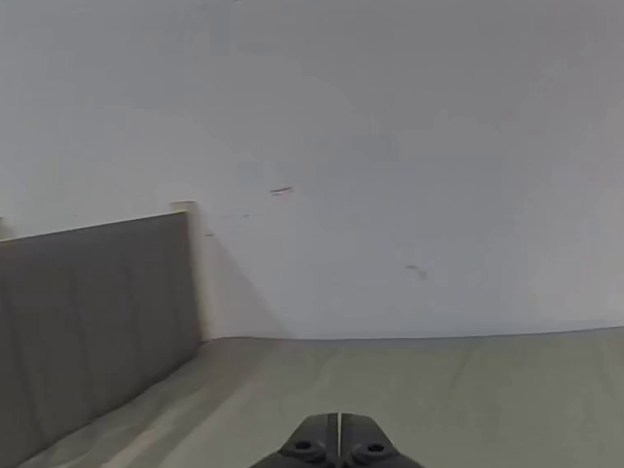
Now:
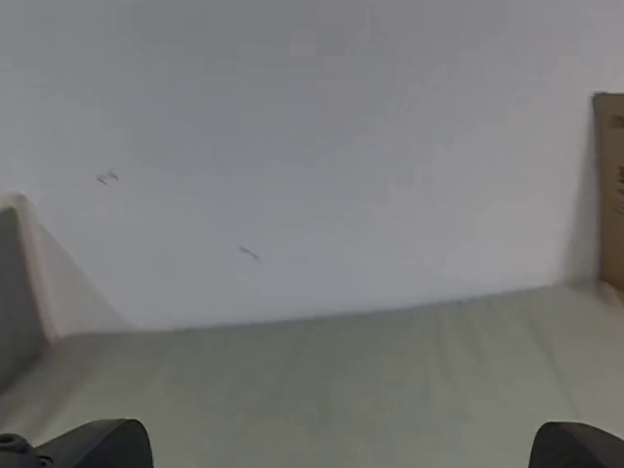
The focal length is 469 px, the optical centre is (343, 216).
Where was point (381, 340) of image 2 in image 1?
[542, 359]
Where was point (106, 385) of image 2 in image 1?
[270, 383]
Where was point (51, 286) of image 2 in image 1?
[214, 290]
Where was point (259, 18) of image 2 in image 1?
[432, 46]
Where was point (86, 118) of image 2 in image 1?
[263, 133]
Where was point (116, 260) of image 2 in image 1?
[283, 269]
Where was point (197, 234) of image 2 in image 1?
[366, 249]
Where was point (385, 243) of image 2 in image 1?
[547, 267]
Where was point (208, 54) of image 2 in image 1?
[384, 79]
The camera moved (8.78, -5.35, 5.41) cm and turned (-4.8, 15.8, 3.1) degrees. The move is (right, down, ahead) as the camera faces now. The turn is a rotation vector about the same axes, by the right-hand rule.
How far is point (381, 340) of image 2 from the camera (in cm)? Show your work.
Match in image 1: (542, 359)
Lens distortion: too large to triangulate
Depth by eye ≈ 95.5 cm
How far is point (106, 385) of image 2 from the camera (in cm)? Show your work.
Match in image 1: (270, 383)
Lens distortion: too large to triangulate
Depth by eye ≈ 82.0 cm
